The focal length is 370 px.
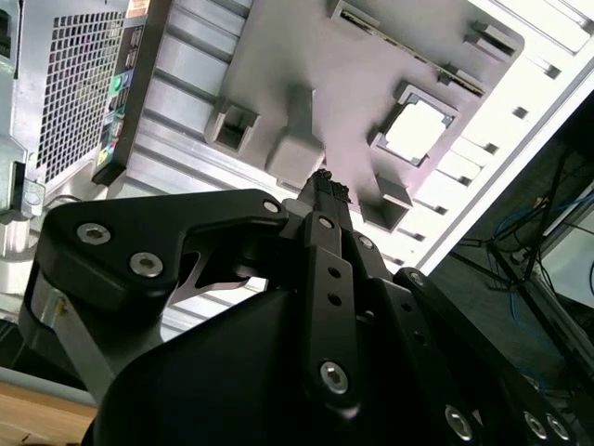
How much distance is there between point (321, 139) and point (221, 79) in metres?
0.11

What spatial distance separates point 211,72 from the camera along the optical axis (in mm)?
329

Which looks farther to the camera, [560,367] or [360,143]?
[560,367]

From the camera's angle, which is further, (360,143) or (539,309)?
(539,309)

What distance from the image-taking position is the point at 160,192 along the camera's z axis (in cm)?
39.7

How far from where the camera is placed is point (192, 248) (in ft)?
0.31

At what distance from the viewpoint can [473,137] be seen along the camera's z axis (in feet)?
1.17

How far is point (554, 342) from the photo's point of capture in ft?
3.04

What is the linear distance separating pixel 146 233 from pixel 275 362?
3.9 cm

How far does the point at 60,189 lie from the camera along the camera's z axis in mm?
273

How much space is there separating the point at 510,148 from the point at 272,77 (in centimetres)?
24.0

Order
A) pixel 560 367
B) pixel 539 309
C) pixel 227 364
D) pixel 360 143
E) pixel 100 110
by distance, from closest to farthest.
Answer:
pixel 227 364, pixel 100 110, pixel 360 143, pixel 539 309, pixel 560 367

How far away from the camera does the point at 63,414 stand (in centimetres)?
84.2

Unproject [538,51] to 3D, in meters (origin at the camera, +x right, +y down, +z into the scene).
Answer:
(0.209, -0.146, 0.313)

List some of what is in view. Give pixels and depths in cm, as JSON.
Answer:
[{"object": "fixture", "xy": [307, 55], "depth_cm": 31.5}, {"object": "cpu", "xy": [414, 130], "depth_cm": 33.1}]

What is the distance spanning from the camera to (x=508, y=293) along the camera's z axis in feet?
5.05

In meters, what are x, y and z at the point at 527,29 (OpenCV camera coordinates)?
(0.194, -0.160, 0.304)

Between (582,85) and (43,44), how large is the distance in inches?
16.13
